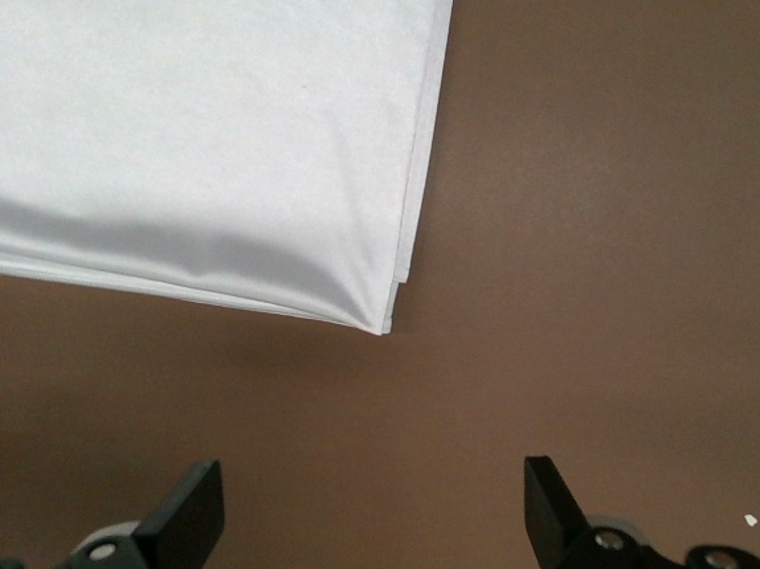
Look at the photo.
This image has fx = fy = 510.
is the shiny white cloth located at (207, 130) more right than the gripper fingers
A) Yes
B) No
B) No
how far forward must the claw go to be level with the shiny white cloth
A) 9.5 cm
B) 20.0 cm
B) 20.0 cm
